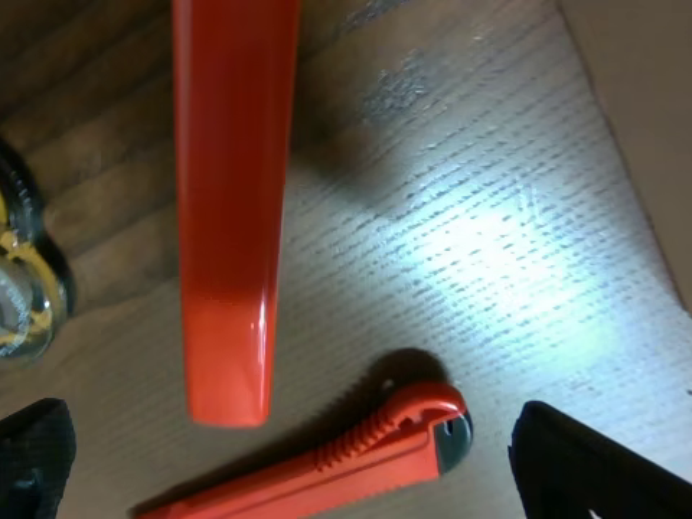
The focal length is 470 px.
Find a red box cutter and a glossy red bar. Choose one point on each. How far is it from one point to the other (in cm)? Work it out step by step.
Red box cutter: at (408, 444), depth: about 15.2 cm
Glossy red bar: at (235, 35), depth: about 7.8 cm
Offset across the image: about 10.9 cm
Depth offset = 15.2 - 7.8 = 7.4 cm
Total distance = sqrt(offset across the image^2 + depth offset^2) = sqrt(10.9^2 + 7.4^2) = 13.2 cm
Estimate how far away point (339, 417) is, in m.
0.17
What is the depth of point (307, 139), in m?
0.12
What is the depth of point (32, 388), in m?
0.16
